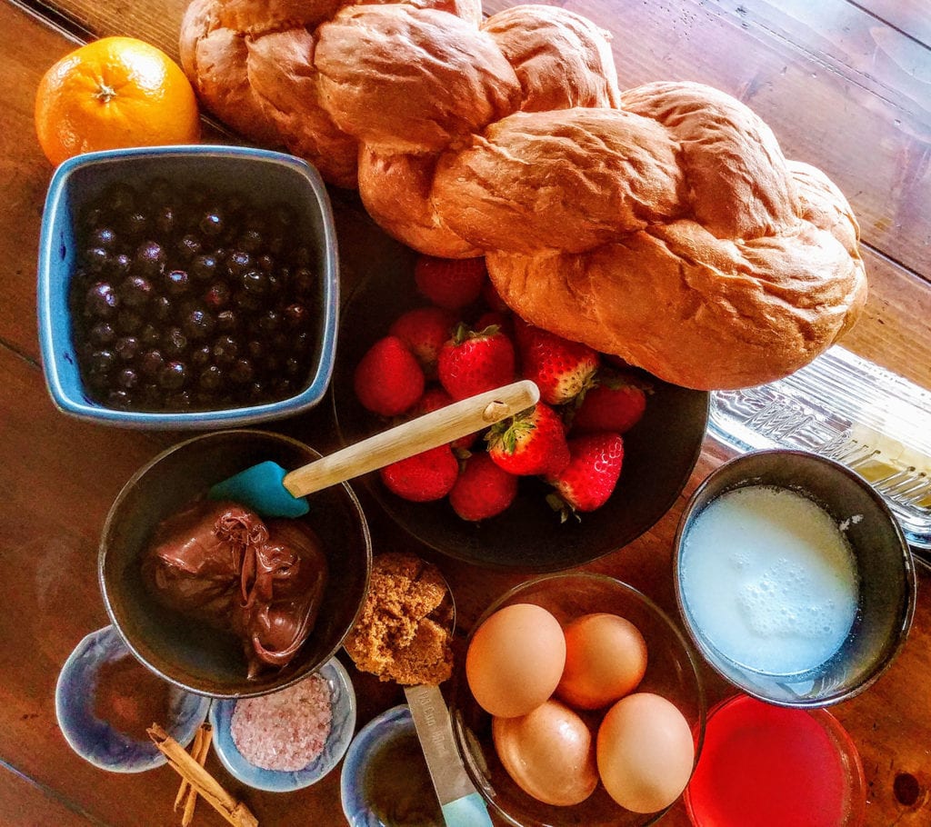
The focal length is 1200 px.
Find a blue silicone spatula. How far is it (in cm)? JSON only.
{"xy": [372, 452], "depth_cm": 53.3}
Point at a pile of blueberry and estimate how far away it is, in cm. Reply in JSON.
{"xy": [191, 300], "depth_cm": 57.6}
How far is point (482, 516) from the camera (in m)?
0.625
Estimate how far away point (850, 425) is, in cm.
68.0
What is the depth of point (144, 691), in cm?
64.3
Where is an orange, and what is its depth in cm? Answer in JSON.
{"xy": [114, 101], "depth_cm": 57.9}
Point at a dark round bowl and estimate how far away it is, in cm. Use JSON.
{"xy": [531, 512], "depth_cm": 64.1}
